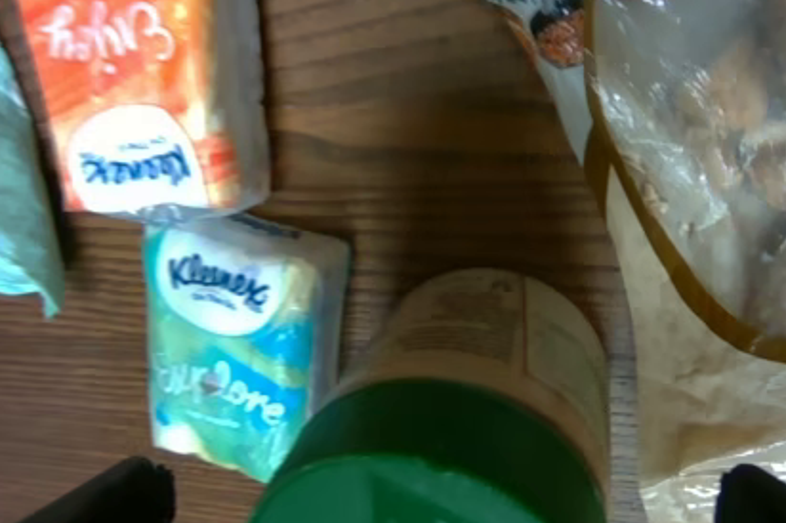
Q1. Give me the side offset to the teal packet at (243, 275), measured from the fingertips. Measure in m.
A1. Left 0.056 metres.

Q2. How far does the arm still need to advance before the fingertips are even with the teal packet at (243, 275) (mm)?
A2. 72 millimetres.

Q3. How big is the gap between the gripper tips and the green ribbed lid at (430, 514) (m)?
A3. 0.006 metres.

